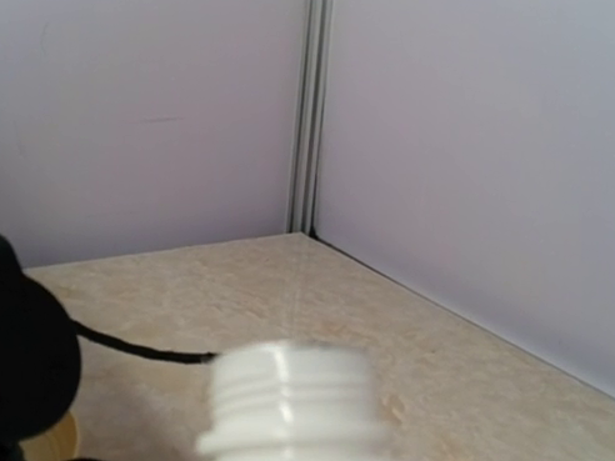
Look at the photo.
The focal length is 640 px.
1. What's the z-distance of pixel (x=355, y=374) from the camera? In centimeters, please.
Maybe 8.4 cm.
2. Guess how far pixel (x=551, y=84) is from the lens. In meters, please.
It's 0.665 m away.
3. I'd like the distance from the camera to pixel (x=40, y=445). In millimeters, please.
Looks like 426 mm.
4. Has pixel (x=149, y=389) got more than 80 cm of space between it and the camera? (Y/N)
N.
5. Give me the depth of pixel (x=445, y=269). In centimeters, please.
82.8 cm.
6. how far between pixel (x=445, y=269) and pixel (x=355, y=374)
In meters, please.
Straight line: 0.765 m.
